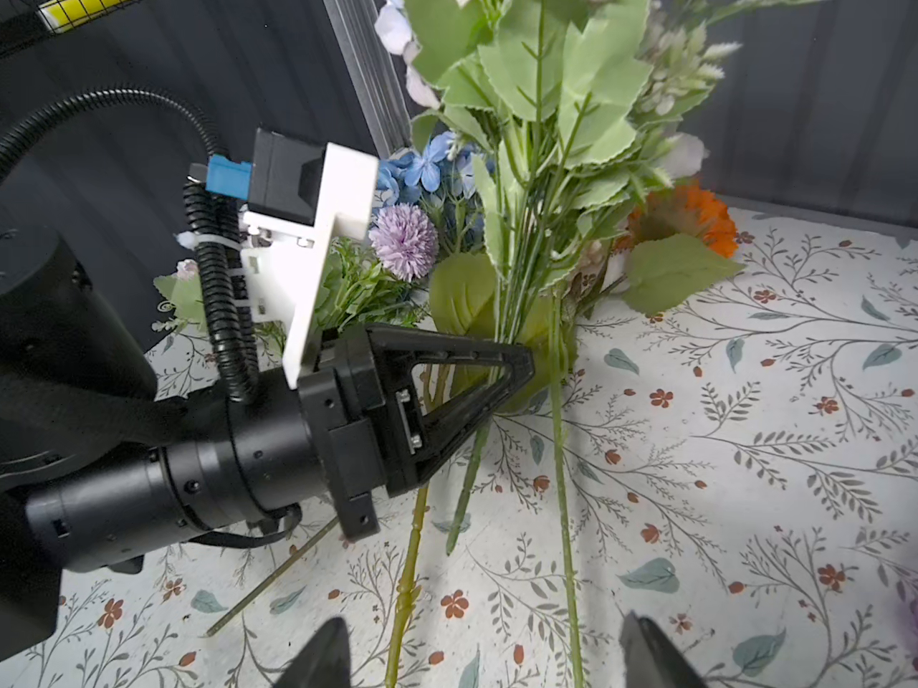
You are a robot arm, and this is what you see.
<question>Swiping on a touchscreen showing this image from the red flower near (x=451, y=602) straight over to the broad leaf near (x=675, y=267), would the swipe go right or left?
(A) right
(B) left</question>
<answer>(A)</answer>
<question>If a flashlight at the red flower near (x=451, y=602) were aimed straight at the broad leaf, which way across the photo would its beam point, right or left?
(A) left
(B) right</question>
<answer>(B)</answer>
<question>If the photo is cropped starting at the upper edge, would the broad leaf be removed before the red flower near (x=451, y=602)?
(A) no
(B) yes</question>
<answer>(B)</answer>
